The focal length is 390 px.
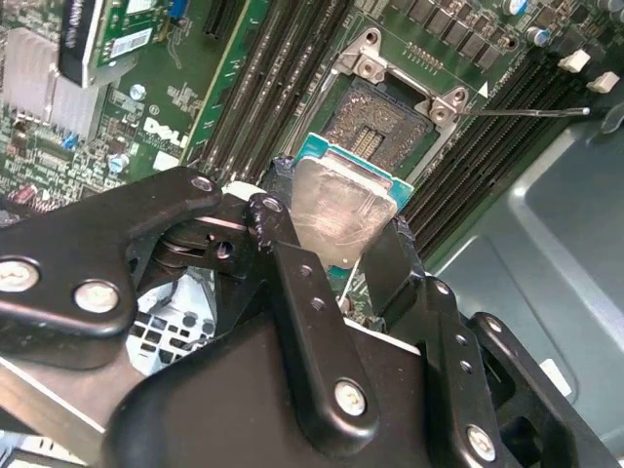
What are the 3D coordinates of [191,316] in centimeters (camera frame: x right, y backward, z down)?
(-9.8, -31.9, 6.9)

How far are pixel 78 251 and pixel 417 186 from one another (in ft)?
0.654

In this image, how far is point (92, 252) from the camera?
6.7 cm

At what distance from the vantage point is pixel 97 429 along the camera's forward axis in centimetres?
5.3

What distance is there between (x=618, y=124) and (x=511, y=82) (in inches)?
2.12

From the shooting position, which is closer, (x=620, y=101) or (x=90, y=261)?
(x=90, y=261)

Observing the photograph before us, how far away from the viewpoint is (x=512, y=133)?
0.211 meters

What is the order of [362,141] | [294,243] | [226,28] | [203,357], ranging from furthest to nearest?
1. [362,141]
2. [226,28]
3. [294,243]
4. [203,357]

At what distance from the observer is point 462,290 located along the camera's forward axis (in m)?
0.236

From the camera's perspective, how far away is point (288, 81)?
198 millimetres

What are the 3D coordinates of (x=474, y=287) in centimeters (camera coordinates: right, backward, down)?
(9.7, -22.7, 3.2)

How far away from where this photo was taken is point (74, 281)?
0.198ft

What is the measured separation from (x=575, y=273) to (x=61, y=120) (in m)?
0.265

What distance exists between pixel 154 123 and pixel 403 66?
0.136 meters

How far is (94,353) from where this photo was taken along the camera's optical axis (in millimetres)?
58

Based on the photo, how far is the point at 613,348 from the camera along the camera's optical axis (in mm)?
147

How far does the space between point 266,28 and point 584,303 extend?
0.190 metres

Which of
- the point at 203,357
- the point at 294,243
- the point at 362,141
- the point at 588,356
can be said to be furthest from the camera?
the point at 362,141

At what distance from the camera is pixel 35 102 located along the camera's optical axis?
0.198 m

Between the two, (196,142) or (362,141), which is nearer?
(196,142)

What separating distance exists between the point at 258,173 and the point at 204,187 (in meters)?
0.126

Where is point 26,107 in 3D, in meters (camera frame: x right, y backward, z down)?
(-0.149, -0.201, -0.065)

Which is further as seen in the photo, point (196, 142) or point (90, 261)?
point (196, 142)
